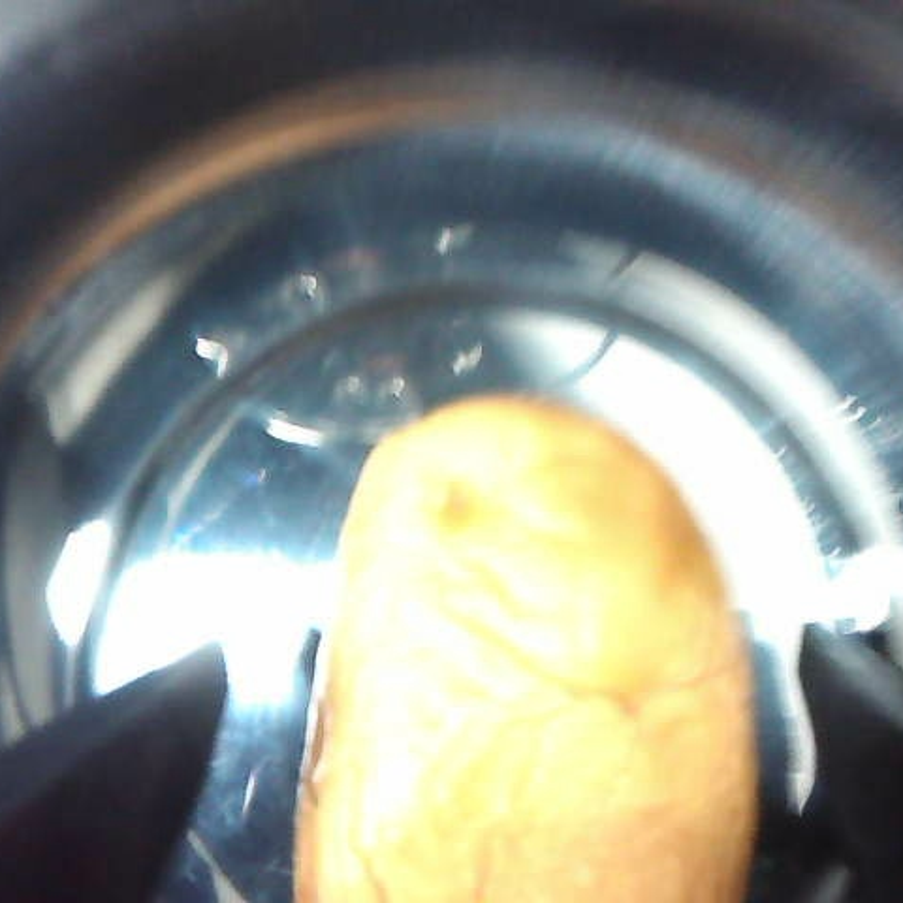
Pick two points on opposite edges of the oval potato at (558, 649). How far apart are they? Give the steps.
Physical size ~ 4.8 cm
Edges: (324, 649), (744, 649)
Size in the image = 744 - 324 = 420 px
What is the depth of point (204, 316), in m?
0.138
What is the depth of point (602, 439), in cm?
10.1
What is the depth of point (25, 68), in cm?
9.9
